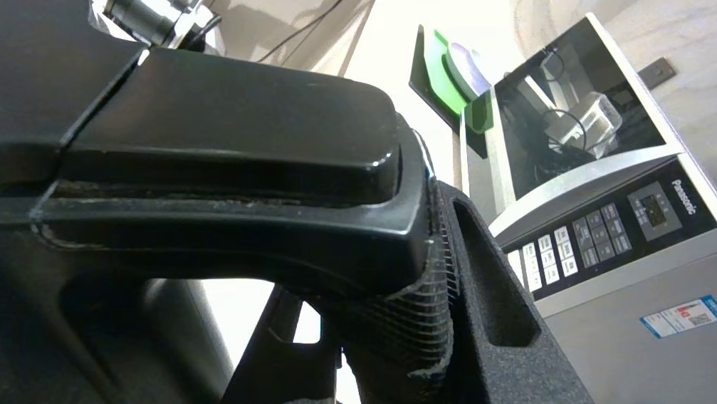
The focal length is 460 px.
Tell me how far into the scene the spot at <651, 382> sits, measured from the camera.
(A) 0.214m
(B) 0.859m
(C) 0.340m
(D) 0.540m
(D) 0.540m
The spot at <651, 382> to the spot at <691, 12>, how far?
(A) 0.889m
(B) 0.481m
(A) 0.889m
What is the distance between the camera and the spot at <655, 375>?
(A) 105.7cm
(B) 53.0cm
(B) 53.0cm
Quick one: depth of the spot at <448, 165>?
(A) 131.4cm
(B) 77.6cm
(B) 77.6cm
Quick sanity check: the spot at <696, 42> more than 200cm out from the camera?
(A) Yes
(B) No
(B) No
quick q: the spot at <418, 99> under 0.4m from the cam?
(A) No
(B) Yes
(A) No
